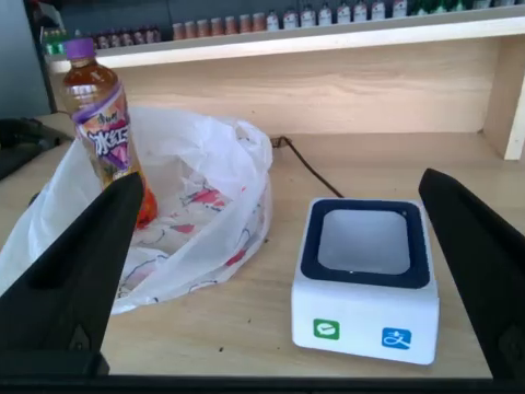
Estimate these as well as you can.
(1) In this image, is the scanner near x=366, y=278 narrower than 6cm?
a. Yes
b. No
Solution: b
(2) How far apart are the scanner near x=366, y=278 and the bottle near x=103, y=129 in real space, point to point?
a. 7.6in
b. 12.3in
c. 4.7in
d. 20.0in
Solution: b
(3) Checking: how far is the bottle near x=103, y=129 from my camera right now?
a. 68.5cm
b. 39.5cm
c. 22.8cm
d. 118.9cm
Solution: b
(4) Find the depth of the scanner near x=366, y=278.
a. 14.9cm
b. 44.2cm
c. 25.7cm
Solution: c
